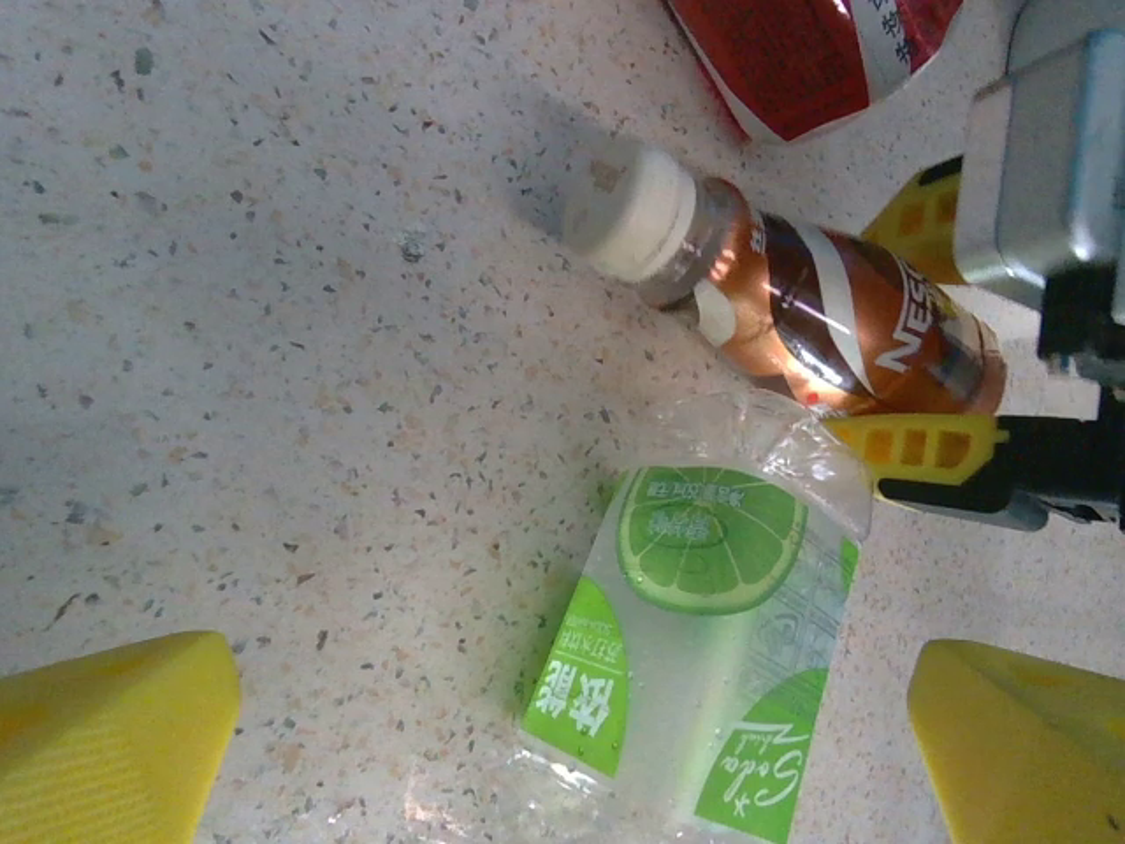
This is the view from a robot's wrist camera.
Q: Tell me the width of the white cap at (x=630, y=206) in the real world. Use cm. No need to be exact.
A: approx. 3 cm
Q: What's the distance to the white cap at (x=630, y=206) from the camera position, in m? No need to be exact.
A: approx. 0.15 m
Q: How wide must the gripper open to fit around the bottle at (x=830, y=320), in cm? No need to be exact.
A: approx. 4 cm
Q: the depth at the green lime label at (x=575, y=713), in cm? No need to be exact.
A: approx. 15 cm
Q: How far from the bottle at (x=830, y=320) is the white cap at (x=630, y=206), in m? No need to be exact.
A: approx. 0.07 m
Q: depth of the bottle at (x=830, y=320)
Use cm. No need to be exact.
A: approx. 18 cm
